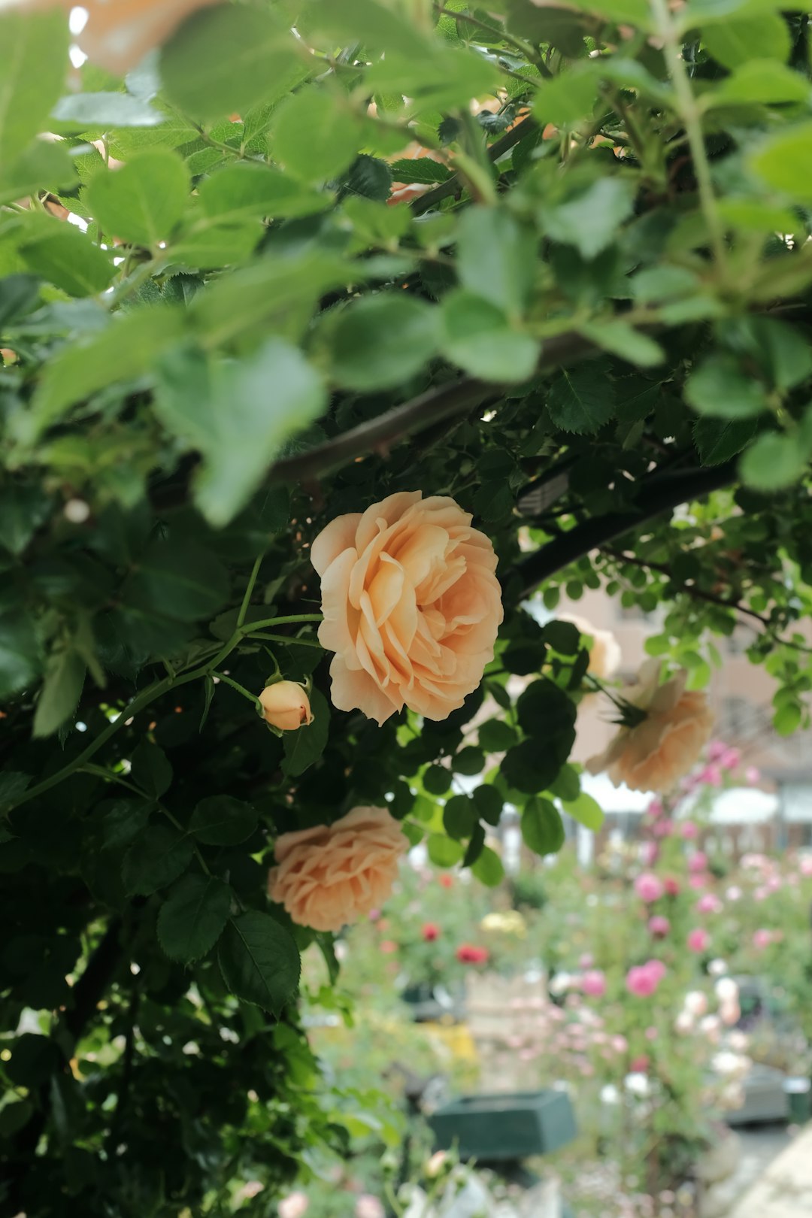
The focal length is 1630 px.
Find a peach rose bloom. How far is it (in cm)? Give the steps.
Location: (406, 605)
Edges: (406, 705), (408, 491)
Apparent size = sqrt((408 - 406)**2 + (705 - 491)**2) = 214 px
Actual size ~ 9.0 cm
Depth = focal length * actual size / apparent size = 1630 * 9.0 / 214 = 68.6 cm
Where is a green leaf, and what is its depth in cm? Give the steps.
Location: (236, 416)
Edges: (195, 501), (285, 340)
Apparent size = sqrt((285 - 195)**2 + (501 - 340)**2) = 184 px
Actual size ~ 5.0 cm
Depth = focal length * actual size / apparent size = 1630 * 5.0 / 184 = 44.3 cm
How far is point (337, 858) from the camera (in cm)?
91.5
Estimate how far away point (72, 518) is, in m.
0.51
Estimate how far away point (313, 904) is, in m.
0.93
